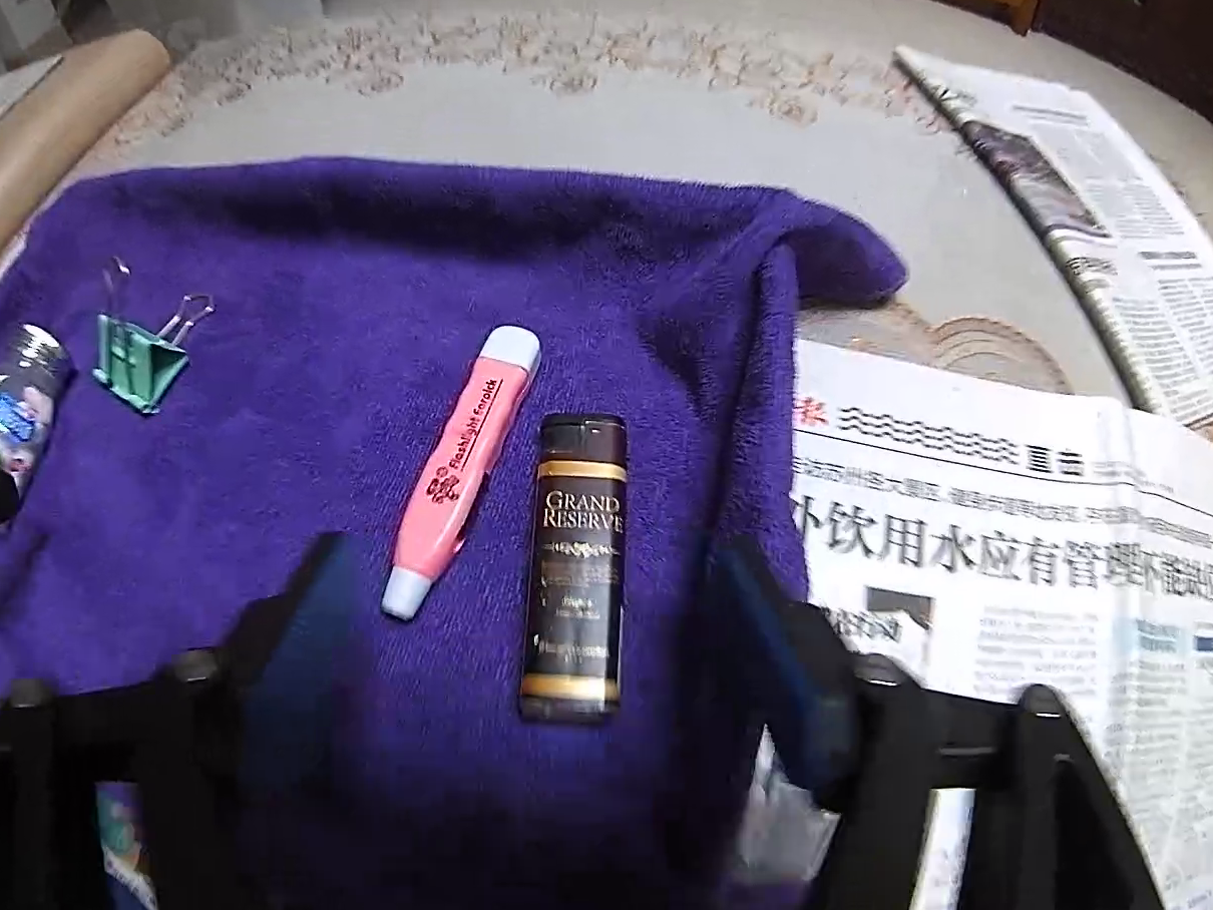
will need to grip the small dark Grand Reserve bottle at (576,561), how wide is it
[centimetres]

2.2 cm

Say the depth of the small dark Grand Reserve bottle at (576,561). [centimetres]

14.2 cm

